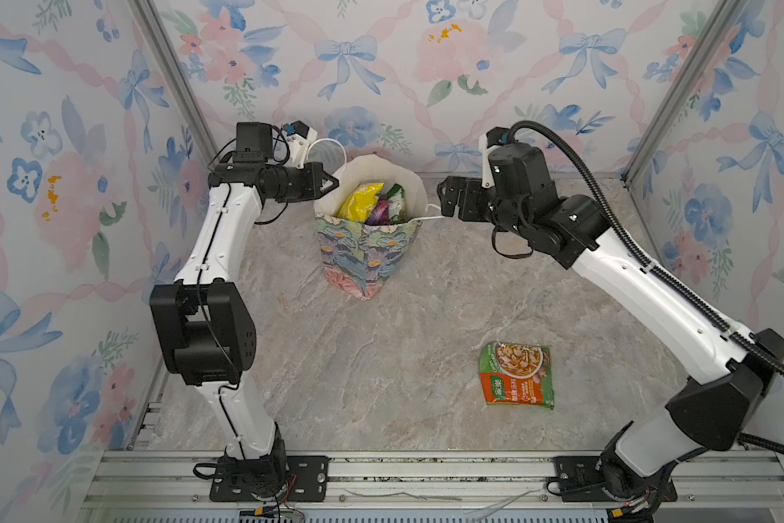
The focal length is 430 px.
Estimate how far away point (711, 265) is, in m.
0.946
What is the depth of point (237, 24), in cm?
93.2
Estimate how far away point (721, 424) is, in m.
0.438
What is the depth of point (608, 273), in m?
0.488
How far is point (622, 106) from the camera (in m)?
1.097
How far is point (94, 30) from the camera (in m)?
0.765
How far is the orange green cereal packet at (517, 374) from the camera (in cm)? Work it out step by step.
Endpoints: (515, 404), (519, 344)
True size ≈ 11.8 cm
Size in the image = √((519 − 515)² + (404 − 344)²) = 60 px
Depth = focal length × true size / size in the image = 430 × 11.8 / 60 = 84.6 cm
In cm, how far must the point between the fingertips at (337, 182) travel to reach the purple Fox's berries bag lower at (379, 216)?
11.3
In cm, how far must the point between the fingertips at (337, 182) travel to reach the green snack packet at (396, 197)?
14.1
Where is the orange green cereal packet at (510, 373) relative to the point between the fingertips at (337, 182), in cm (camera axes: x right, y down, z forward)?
35.3, 38.9, -0.6
